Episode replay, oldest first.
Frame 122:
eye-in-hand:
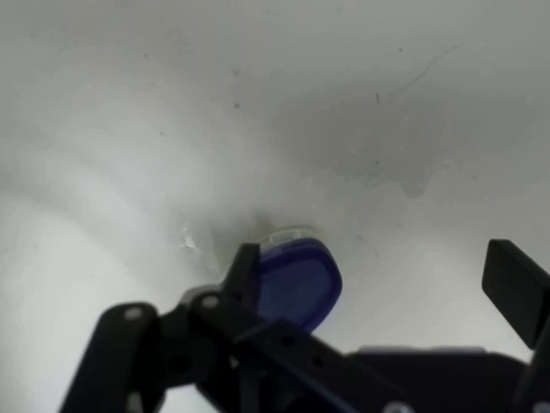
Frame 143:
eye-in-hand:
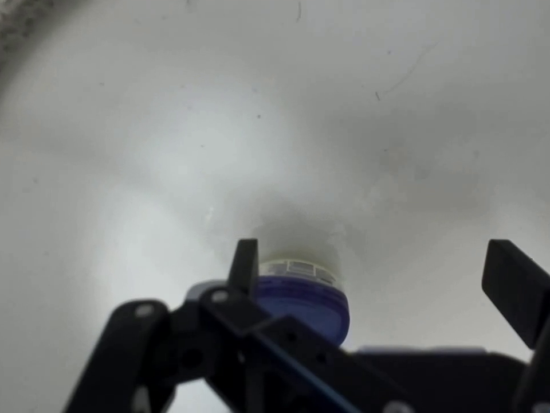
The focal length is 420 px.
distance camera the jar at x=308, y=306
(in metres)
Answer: 0.202
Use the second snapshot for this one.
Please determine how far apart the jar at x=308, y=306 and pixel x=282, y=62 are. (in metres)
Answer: 0.121
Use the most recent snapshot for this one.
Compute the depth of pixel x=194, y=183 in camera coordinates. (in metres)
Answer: 0.235
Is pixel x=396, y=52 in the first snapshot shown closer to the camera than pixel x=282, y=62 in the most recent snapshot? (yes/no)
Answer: yes
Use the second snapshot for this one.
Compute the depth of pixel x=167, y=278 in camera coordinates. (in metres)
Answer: 0.250
